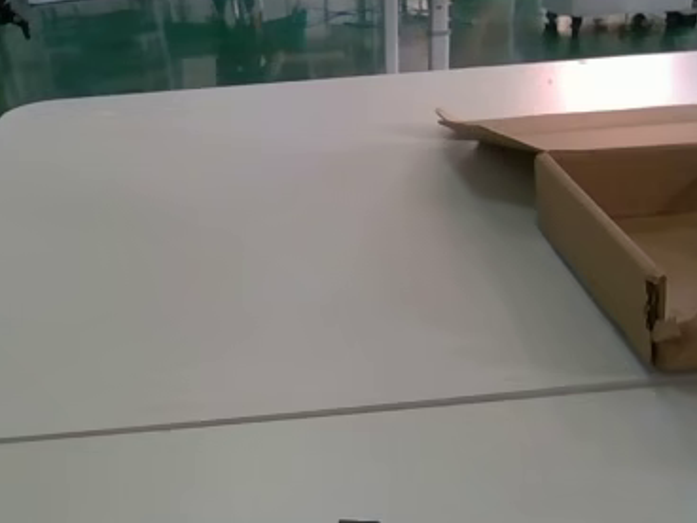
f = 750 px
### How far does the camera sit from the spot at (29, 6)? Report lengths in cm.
476.5

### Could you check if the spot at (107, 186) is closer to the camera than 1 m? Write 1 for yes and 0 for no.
1

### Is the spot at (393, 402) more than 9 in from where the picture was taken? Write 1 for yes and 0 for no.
1

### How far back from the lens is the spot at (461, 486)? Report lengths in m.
0.322

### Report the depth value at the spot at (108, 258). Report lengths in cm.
51.5

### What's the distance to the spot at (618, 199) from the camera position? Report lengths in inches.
20.5

